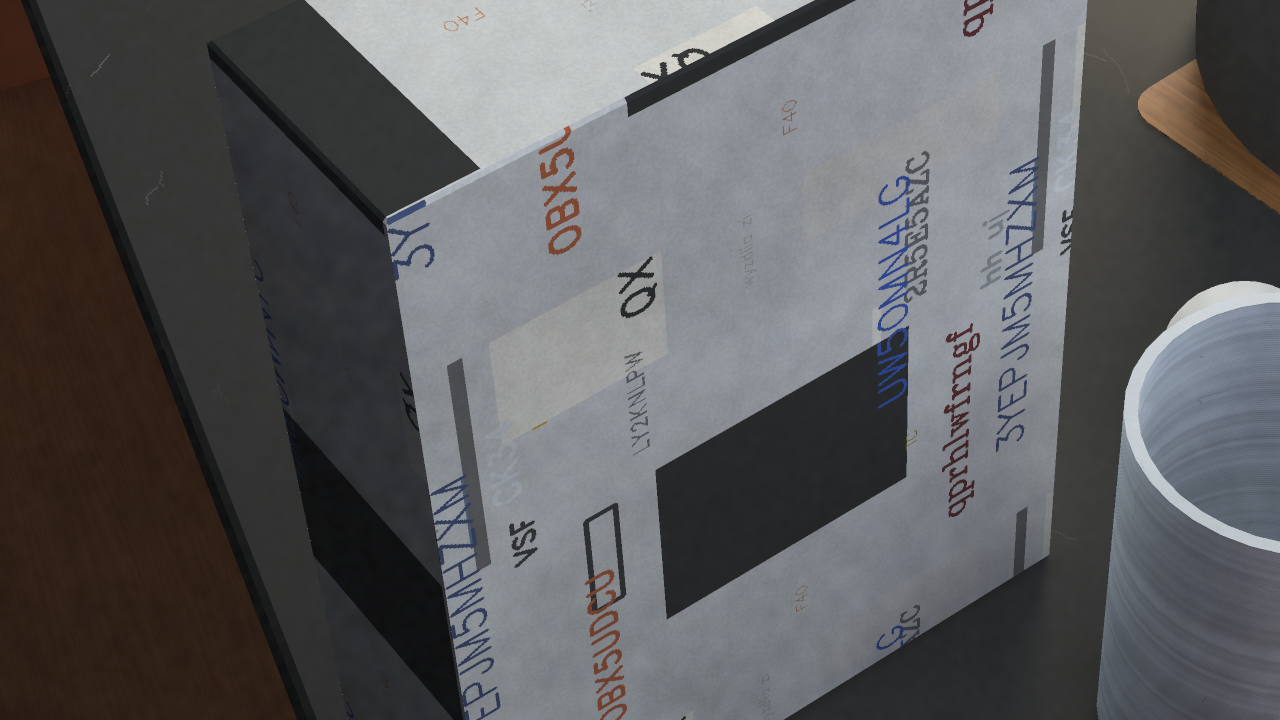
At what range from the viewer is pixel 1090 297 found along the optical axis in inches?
31.16

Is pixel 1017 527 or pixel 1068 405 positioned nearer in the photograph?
pixel 1017 527

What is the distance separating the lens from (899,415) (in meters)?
0.652

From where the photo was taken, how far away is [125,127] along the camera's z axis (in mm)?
862

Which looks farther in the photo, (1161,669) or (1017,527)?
(1017,527)

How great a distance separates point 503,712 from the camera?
0.626m

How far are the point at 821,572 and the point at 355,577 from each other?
10.7 centimetres

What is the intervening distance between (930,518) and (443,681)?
0.427 ft

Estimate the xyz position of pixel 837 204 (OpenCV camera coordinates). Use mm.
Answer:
(40, -31, 592)

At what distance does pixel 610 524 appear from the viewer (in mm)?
610

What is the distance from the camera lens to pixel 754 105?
1.832ft

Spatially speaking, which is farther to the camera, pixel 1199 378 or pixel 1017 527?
pixel 1017 527

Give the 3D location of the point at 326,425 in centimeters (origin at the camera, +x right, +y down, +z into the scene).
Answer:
(-6.4, 1.3, 60.5)

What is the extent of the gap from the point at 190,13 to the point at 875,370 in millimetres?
339

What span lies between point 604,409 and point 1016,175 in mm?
107

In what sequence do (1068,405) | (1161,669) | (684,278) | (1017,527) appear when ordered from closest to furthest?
1. (684,278)
2. (1161,669)
3. (1017,527)
4. (1068,405)

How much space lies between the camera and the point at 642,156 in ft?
1.797

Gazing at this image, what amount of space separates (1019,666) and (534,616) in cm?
14.8

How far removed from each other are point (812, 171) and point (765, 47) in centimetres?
3.9

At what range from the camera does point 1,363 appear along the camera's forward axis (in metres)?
1.790

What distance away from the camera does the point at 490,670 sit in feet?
2.016

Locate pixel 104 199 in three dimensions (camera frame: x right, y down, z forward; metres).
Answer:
(-0.154, -0.046, 0.849)

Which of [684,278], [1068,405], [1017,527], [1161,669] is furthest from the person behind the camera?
[1068,405]
